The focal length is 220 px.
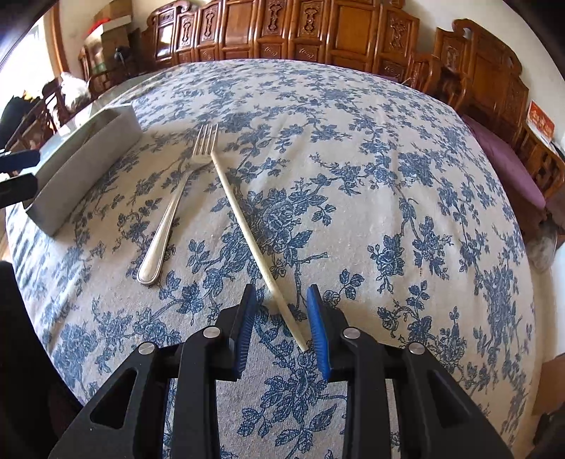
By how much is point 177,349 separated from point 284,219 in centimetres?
11.6

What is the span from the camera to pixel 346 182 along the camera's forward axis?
0.185 m

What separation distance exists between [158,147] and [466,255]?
0.357m

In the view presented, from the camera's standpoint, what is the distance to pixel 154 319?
0.388ft

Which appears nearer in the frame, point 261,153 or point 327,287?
point 327,287

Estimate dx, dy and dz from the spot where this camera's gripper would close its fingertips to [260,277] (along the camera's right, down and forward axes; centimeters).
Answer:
(-1.4, -1.2, 0.8)

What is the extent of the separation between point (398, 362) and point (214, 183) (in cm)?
18.7

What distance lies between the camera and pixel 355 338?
0.241 ft

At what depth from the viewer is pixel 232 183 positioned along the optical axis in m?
0.184

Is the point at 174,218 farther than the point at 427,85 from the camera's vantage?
No

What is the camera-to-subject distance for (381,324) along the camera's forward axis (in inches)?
4.63

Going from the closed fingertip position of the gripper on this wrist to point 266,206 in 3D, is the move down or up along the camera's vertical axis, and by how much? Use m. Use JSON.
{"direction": "up", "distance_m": 0.061}

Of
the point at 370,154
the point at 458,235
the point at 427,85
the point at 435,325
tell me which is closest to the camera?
the point at 435,325

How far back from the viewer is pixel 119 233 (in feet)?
0.508

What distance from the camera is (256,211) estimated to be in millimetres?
166

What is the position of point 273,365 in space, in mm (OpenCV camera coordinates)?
(-4, 71, 107)

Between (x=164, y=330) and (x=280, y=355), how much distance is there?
0.075 meters

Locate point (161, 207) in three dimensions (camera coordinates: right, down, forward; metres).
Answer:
(-0.105, -0.027, 0.170)

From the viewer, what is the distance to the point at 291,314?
122 mm

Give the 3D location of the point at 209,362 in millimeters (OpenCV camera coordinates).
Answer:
(-24, 42, 62)

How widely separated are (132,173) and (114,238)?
0.092m

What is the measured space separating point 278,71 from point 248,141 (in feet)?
1.133

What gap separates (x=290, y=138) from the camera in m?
0.222

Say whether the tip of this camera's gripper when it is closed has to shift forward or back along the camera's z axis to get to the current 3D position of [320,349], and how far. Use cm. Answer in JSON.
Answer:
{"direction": "back", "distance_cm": 5.1}

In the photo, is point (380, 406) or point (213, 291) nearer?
point (380, 406)

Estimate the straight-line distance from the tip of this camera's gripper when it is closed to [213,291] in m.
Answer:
0.044

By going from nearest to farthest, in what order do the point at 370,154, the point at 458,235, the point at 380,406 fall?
the point at 380,406, the point at 458,235, the point at 370,154
